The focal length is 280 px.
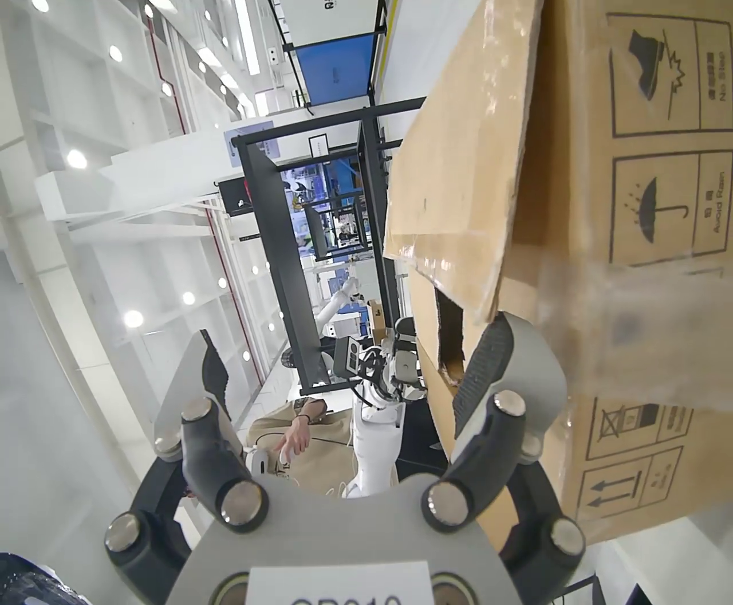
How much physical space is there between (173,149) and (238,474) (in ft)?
14.461

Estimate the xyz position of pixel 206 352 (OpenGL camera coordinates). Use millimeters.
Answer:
(-55, -18, -100)

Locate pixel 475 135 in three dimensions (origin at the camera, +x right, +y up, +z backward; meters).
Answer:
(0.046, 0.067, -0.108)

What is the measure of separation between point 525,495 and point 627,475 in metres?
0.076

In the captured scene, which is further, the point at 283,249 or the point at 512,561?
the point at 283,249

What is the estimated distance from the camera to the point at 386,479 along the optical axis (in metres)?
0.615

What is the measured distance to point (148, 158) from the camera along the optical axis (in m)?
3.315

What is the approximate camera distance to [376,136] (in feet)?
2.363

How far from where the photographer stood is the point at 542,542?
0.061 meters

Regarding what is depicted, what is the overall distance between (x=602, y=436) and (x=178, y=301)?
533.9 cm

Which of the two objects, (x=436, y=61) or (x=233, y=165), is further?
(x=233, y=165)

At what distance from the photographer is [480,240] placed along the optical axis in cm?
10.1

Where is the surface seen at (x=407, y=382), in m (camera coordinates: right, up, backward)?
(0.075, -0.129, -0.446)

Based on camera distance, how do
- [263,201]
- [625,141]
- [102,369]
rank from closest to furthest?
[625,141] → [263,201] → [102,369]

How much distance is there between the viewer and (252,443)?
41.20 inches

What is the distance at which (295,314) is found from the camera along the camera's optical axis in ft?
2.886

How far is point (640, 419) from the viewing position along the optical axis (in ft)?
0.324

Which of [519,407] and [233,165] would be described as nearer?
[519,407]

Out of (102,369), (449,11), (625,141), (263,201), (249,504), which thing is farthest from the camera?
(102,369)

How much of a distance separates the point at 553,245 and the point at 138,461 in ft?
15.208

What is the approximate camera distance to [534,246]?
10.8cm

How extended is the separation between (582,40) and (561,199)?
4.6cm

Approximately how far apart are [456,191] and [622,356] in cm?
9.2
